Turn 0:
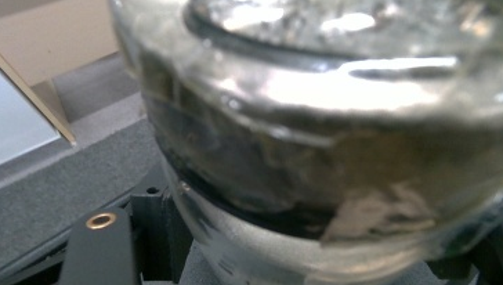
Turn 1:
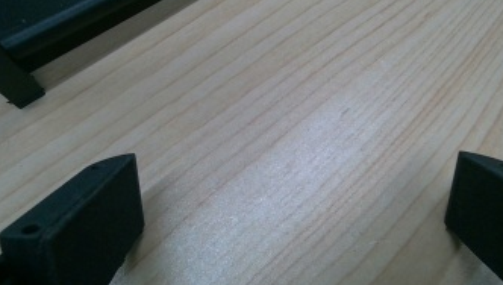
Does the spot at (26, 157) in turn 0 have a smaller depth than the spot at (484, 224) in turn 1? no
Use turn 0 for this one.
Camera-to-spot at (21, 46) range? 1.18 meters
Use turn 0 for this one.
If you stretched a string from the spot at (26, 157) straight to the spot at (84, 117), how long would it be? 0.31 meters
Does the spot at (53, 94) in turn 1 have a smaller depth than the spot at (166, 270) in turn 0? yes
